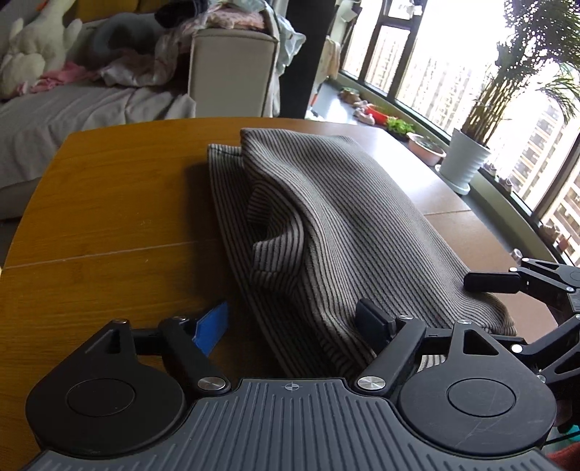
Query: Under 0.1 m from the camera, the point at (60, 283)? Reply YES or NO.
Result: NO
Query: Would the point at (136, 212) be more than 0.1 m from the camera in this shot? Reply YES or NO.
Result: YES
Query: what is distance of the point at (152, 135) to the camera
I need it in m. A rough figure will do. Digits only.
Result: 0.32
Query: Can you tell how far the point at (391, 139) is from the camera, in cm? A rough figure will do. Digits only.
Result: 49
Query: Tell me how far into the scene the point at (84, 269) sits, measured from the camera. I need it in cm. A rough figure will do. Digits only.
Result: 16
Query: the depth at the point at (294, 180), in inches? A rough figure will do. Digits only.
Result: 8
